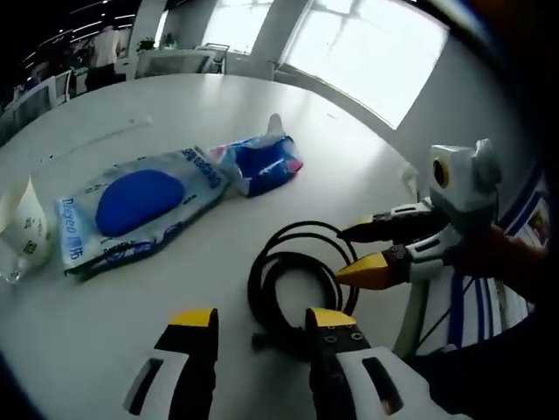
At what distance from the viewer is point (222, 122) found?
13.46 inches

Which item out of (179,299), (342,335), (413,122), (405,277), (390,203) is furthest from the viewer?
(413,122)

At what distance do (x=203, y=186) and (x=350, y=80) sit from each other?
7.063 feet

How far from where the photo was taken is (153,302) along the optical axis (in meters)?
0.135

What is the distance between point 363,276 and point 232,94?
60.0 centimetres

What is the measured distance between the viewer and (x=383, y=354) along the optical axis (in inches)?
2.08

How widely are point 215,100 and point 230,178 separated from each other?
34.9 centimetres

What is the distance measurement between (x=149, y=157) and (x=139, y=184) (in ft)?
0.187

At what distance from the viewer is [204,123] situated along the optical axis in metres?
0.324

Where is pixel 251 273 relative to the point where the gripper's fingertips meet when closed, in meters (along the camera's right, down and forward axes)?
(-0.018, 0.000, 0.053)

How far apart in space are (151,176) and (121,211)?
0.064 m

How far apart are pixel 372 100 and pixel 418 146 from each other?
2.198 ft

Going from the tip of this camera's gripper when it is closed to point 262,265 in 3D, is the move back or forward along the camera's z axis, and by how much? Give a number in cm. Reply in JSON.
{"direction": "forward", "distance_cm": 5.9}

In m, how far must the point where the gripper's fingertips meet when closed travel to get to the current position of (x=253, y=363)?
0.080

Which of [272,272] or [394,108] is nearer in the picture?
[272,272]

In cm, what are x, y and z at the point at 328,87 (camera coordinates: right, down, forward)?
(64.1, -153.5, 163.3)

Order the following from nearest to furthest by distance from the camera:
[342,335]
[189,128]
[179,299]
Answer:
[342,335]
[179,299]
[189,128]

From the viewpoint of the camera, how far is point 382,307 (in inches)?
8.06

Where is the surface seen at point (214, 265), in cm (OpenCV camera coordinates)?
(-5.9, 4.4, 17.7)

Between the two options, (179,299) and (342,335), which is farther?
(179,299)

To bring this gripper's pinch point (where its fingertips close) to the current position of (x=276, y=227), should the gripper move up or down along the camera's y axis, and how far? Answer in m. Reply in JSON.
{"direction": "up", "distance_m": 0.044}

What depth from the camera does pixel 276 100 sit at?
532 millimetres

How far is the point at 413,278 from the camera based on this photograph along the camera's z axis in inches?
4.33

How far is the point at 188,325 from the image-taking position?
0.075 metres

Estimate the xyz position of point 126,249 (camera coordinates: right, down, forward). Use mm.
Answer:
(-145, 28, 139)

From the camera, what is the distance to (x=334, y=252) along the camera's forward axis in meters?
0.231
